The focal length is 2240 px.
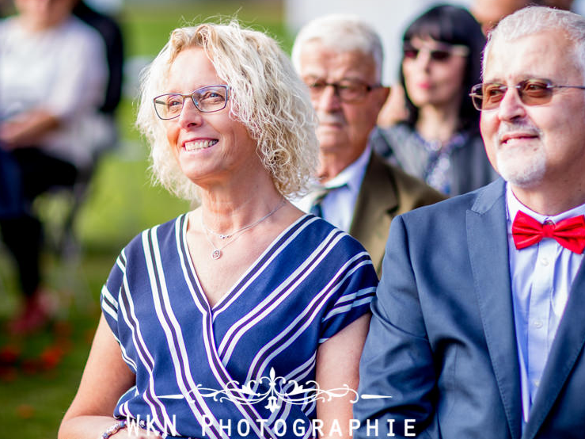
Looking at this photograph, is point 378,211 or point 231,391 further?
point 378,211

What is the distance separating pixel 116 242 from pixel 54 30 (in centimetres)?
405

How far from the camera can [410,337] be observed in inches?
213

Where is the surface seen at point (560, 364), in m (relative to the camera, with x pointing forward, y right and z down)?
(5.08, 0.61, 0.33)

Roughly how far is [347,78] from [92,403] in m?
2.46

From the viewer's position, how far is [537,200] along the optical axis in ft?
18.0

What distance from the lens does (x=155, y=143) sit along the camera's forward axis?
6.39m

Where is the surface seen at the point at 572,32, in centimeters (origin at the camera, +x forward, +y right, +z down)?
(540, 68, -45)

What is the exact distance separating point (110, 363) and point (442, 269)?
1034 mm

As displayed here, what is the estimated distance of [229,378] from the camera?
5.60 meters

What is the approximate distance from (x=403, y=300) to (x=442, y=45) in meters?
4.26

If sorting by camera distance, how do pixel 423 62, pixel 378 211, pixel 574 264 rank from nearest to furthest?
pixel 574 264 → pixel 378 211 → pixel 423 62

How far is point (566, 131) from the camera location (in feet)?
17.5

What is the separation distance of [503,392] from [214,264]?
1.07 metres

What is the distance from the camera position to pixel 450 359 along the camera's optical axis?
5.37 m

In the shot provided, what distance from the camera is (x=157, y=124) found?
20.5 feet

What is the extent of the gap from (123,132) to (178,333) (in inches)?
871

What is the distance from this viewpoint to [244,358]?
559cm

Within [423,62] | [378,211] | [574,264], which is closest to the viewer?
[574,264]

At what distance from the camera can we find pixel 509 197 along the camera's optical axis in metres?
5.65

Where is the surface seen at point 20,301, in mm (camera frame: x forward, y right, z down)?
(15749, -1908, 576)

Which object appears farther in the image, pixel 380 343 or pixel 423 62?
pixel 423 62
